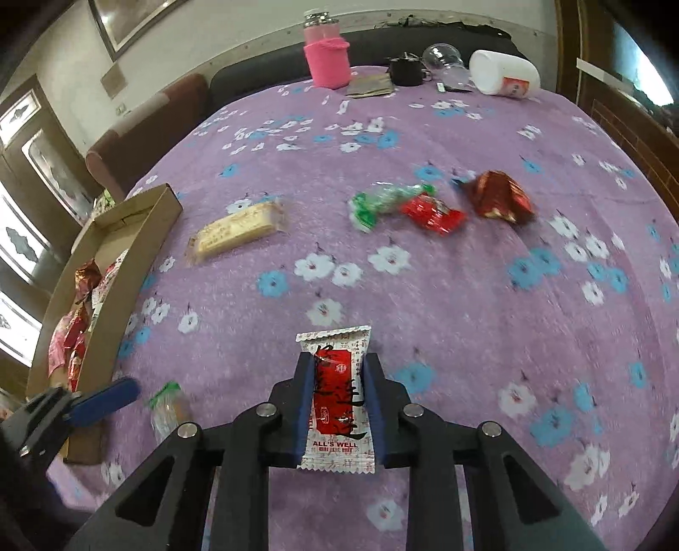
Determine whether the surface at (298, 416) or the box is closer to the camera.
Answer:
the surface at (298, 416)
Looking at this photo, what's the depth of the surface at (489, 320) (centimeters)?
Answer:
12.5 cm
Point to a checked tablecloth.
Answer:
not in frame
